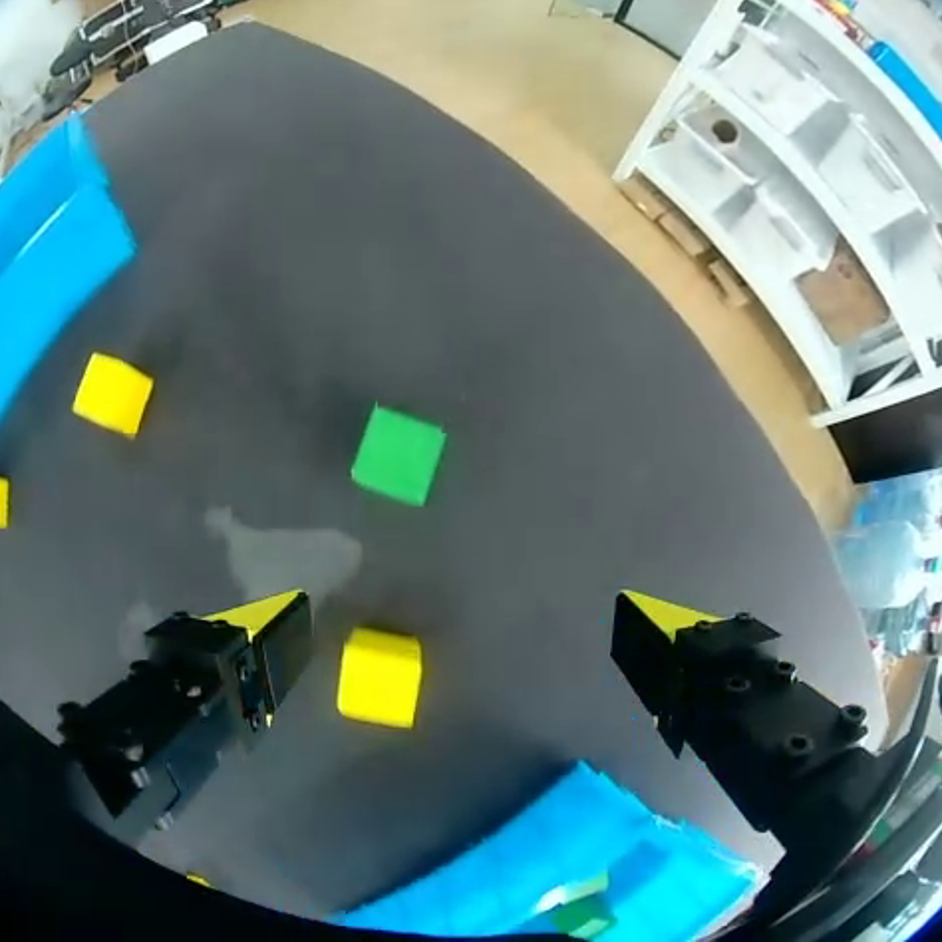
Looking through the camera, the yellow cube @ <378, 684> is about 139 mm away.
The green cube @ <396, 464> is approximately 30 mm in width.
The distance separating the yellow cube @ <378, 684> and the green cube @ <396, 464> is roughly 86 mm.
